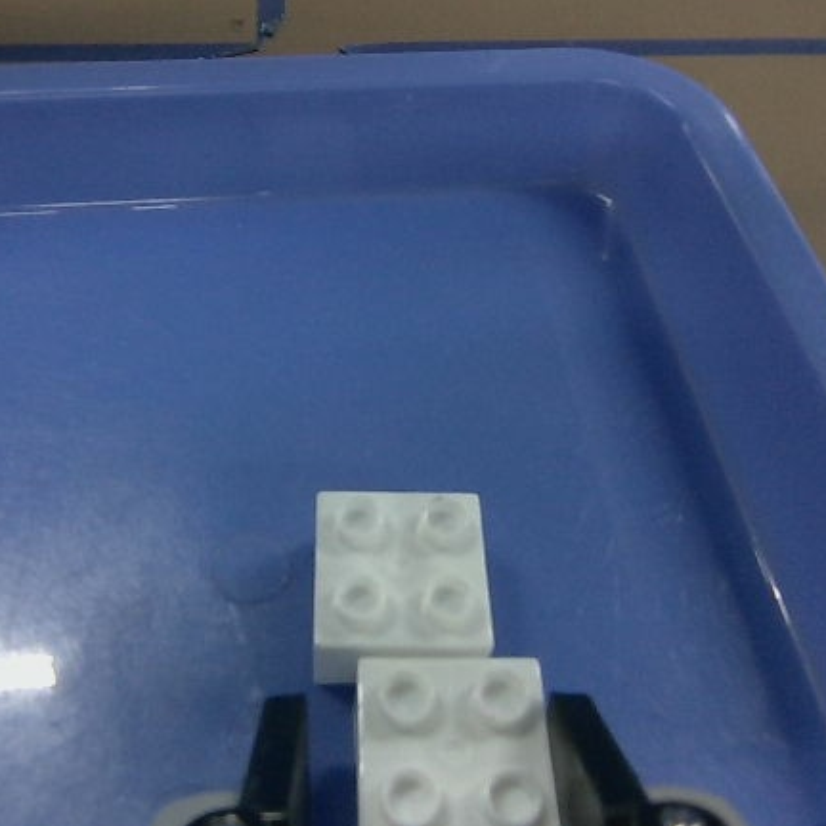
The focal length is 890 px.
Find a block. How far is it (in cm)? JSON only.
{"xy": [457, 798], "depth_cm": 14.2}
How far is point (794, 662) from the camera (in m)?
0.177
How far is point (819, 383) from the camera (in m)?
0.182
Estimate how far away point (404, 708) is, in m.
0.149
